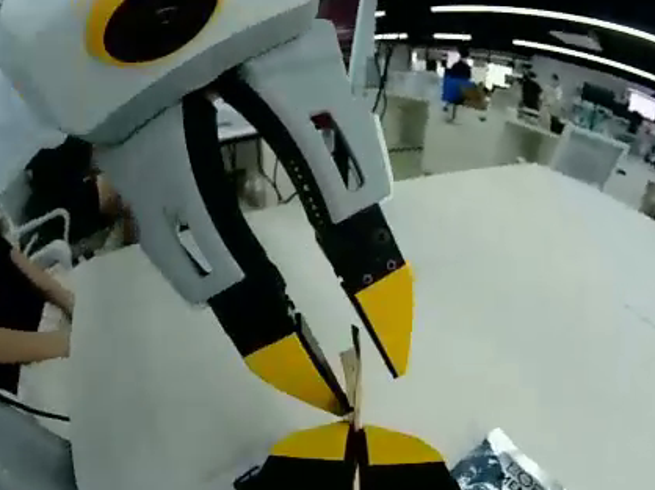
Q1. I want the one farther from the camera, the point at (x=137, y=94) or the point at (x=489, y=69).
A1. The point at (x=489, y=69)

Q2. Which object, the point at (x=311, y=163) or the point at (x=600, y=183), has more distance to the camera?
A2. The point at (x=600, y=183)

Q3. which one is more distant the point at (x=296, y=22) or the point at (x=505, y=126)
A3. The point at (x=505, y=126)

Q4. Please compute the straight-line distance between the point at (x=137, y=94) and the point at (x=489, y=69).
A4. ~4.823 metres

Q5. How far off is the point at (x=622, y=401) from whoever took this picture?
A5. ~0.177 metres

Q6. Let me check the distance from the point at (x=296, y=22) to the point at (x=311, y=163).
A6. ~0.042 metres

